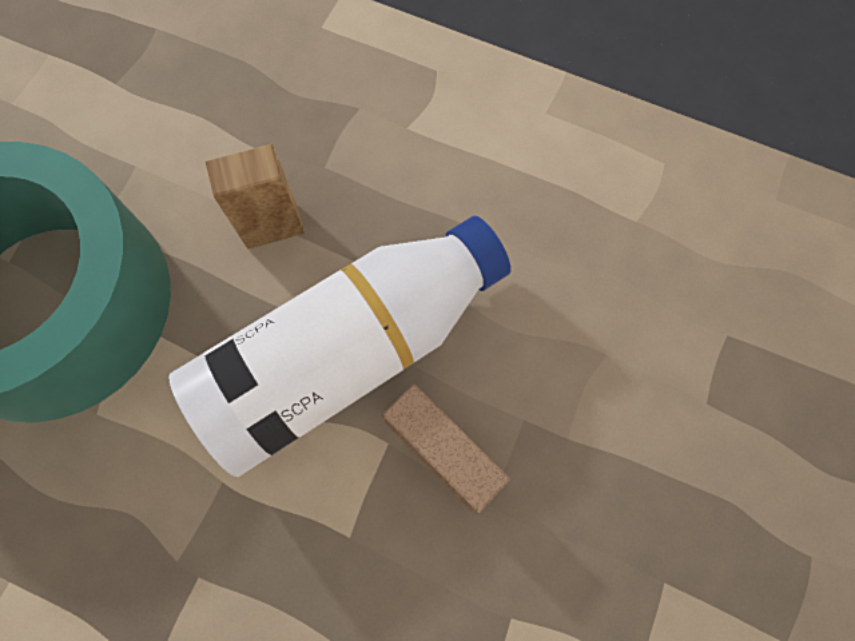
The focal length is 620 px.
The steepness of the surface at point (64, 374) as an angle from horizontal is 90°.
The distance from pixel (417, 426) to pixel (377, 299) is 52 millimetres.
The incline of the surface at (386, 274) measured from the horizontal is 12°.
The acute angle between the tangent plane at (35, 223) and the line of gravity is 0°.
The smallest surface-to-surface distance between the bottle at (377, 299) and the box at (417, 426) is 8 millimetres.
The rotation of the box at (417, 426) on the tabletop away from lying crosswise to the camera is 45°.
